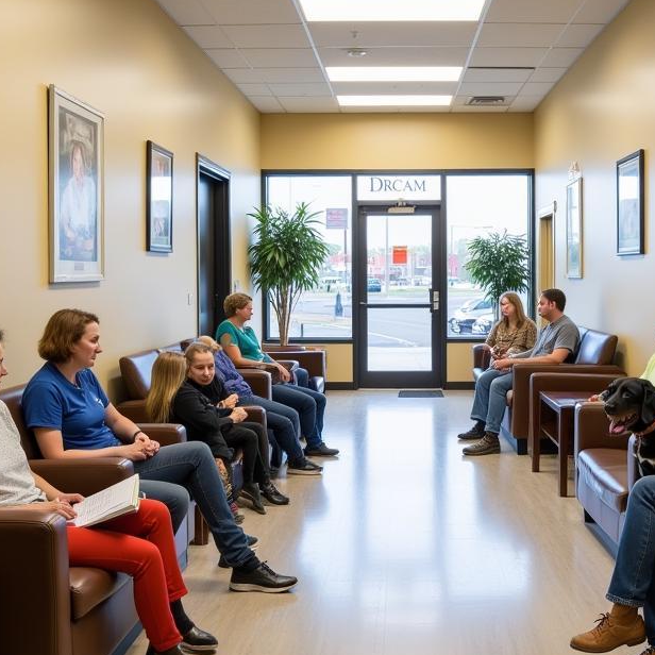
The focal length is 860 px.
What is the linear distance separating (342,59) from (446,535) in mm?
4383

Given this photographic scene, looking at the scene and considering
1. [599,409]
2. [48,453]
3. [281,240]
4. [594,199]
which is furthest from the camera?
[281,240]

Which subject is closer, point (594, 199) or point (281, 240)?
point (594, 199)

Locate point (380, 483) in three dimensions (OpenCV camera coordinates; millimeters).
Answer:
(337, 979, 5465)

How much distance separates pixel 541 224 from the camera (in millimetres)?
9432

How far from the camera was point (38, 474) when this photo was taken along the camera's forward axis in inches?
125

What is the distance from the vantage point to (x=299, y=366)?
7.53 m

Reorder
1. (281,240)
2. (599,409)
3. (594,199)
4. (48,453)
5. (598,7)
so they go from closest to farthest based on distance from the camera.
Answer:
(48,453)
(599,409)
(598,7)
(594,199)
(281,240)

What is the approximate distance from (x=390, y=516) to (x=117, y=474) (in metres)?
1.90

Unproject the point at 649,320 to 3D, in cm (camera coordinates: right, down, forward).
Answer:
(201, -4, 524)

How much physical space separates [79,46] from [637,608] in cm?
362

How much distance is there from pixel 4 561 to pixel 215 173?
5.49 m

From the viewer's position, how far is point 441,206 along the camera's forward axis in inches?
383

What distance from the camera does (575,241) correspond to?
747 centimetres

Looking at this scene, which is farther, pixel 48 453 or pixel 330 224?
pixel 330 224

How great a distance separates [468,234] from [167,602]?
751cm

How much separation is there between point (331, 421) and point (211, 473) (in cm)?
431

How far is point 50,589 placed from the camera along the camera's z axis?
2.36 metres

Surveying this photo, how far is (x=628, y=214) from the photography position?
5618 millimetres

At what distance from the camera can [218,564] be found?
3978 mm

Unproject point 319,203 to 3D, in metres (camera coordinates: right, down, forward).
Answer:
(-0.08, -1.42, 9.86)

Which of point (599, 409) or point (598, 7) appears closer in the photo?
point (599, 409)

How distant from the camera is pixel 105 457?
131 inches
